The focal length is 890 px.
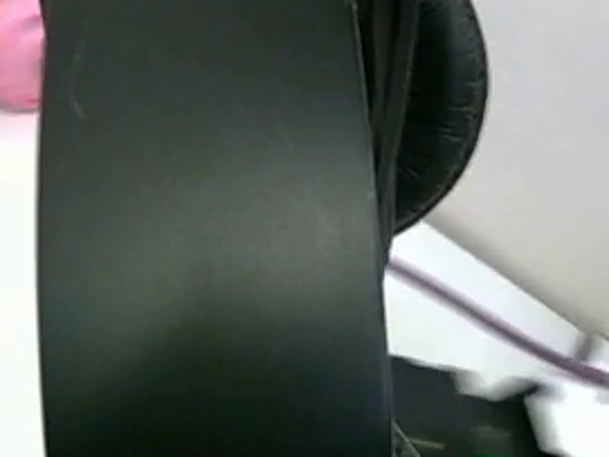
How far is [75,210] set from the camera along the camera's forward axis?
0.059 m

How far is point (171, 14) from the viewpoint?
0.066m

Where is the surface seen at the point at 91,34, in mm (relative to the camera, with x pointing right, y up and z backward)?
(-15, 13, -65)

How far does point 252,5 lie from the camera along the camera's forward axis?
0.217 feet

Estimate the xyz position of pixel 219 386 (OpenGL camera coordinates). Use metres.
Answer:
(-0.005, -0.010, -0.056)

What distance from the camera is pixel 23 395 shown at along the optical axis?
635 millimetres

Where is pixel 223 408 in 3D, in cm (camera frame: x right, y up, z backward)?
(-0.5, -1.2, -5.6)

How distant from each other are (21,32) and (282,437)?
76.7 cm

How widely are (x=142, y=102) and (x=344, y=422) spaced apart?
0.084 ft

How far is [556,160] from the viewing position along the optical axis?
0.822m

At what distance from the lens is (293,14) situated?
0.066 metres

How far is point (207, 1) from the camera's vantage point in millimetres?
66

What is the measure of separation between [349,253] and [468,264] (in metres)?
0.861

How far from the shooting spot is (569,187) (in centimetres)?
82.8

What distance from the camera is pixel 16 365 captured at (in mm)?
649

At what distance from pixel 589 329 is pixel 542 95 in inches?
10.02

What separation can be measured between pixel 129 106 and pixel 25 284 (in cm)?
67.4
